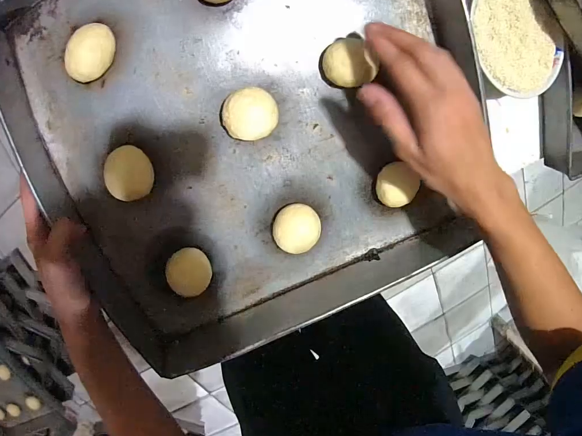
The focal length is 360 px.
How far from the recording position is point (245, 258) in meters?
0.393

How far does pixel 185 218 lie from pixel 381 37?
0.255 metres

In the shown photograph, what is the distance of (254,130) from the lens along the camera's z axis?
32.2 centimetres

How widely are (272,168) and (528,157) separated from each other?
36.7cm

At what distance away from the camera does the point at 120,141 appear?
12.34 inches

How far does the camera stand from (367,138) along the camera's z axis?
1.243ft

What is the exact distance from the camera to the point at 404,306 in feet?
4.991

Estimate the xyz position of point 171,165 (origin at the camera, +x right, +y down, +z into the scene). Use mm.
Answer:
(-119, -53, 338)

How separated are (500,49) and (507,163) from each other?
179 millimetres

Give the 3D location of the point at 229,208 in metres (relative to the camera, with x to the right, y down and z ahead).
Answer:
(-0.064, -0.011, 0.371)

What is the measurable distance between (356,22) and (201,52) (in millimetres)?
155

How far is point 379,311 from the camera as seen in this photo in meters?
0.565

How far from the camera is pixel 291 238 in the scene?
369mm

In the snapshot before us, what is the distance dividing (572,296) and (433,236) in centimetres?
19.5

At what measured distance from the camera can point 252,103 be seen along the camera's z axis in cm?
30.8

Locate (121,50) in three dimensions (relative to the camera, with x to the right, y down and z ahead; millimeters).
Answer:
(-166, -160, 286)

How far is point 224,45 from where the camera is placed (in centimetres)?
31.1
